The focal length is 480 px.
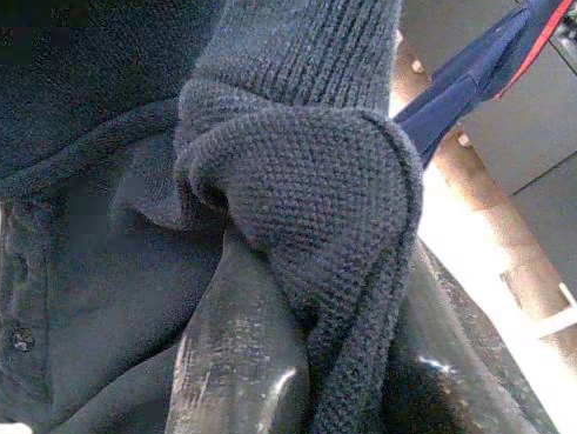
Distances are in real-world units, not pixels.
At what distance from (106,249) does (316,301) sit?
9.3 cm

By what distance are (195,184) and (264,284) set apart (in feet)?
0.071

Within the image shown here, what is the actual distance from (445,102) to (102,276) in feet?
2.174

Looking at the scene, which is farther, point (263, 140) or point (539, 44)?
point (539, 44)

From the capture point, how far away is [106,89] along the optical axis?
111 millimetres

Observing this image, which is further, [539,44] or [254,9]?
[539,44]

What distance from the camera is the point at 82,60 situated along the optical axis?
105 mm

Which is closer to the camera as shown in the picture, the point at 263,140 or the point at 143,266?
the point at 263,140

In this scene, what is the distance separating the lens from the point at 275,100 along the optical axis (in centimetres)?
6.9

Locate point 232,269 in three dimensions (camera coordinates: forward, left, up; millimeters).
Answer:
(68, 8, -8)

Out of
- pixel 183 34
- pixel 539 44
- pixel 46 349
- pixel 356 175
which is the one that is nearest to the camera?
pixel 356 175

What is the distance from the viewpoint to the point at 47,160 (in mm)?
124

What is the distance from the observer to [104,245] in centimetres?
13.5

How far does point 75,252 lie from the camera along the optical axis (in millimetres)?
149

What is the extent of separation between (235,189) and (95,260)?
9.2 cm

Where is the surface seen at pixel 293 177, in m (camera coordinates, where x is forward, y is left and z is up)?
(0.061, -0.001, 0.005)

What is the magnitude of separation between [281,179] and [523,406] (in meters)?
0.039

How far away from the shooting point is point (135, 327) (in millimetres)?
126

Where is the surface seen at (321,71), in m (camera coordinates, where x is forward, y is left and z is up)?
(0.068, -0.005, 0.020)

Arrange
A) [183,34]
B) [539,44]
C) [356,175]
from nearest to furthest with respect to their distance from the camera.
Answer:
[356,175], [183,34], [539,44]

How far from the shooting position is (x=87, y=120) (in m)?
0.117

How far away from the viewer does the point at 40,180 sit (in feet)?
0.414

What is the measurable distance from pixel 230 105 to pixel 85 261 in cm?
9.8
